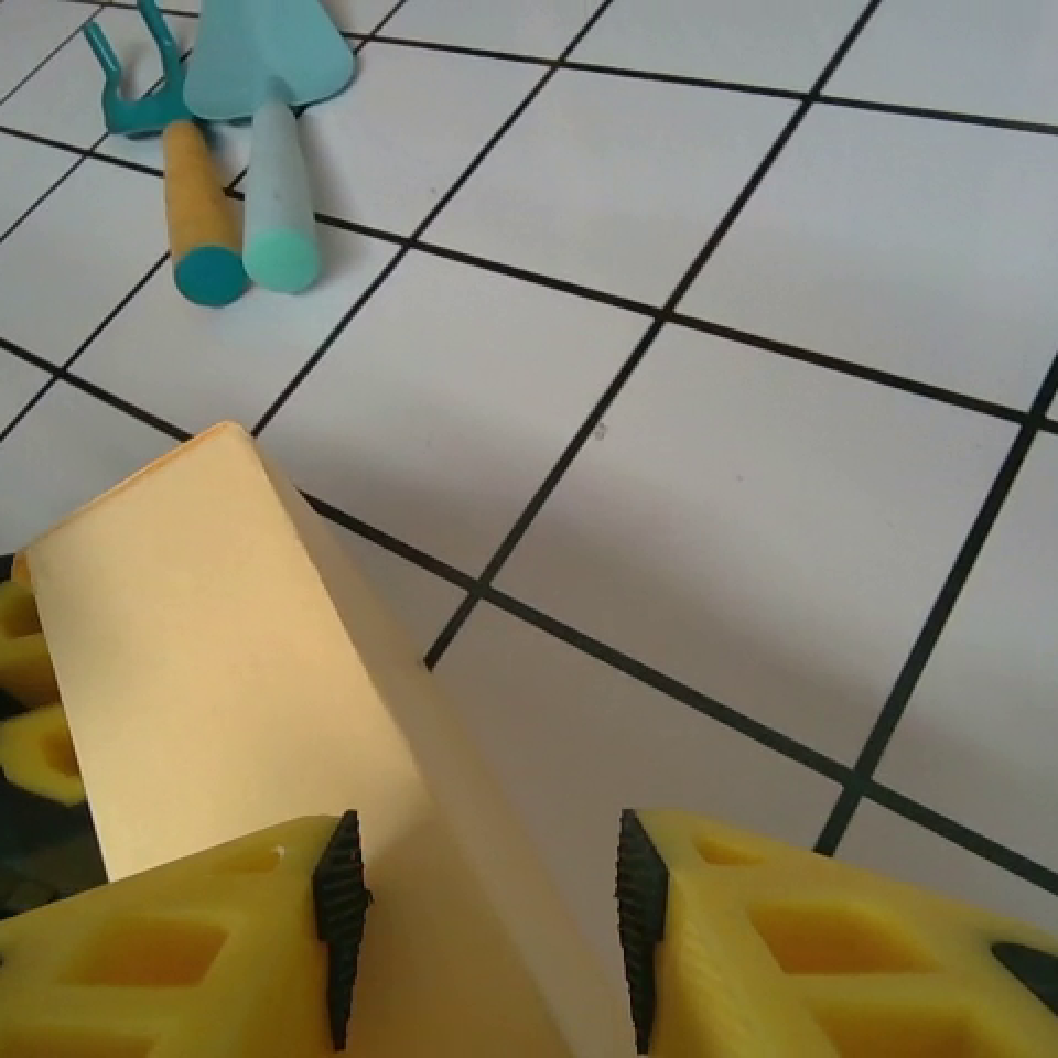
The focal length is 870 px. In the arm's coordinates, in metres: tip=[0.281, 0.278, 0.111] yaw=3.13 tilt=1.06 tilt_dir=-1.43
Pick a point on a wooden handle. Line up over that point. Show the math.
Wooden handle: pixel (203, 230)
Going straight down, the gripper lands at: (491, 860)
Offset right in the picture ≈ -0.119 m
Offset up in the picture ≈ 0.236 m
Picture right, in the arm's axes = (cos(yaw), sin(yaw)) = (cos(3.13), sin(3.13)) = (-1.000, 0.012)
Picture up, in the arm's axes = (-sin(yaw), cos(yaw)) = (-0.012, -1.000)
Move = offset right × picture right + offset up × picture up = -0.119 × (-1.000, 0.012) + 0.236 × (-0.012, -1.000) = (0.116, -0.237) m
Target = tip + move = (0.281, 0.278) + (0.116, -0.237) = (0.397, 0.041) m
Distance to move = √(0.116² + (-0.237)²) = 0.264 m
Lined up before moving (within 0.02 m)? 0.264 ≥ 0.02, so no
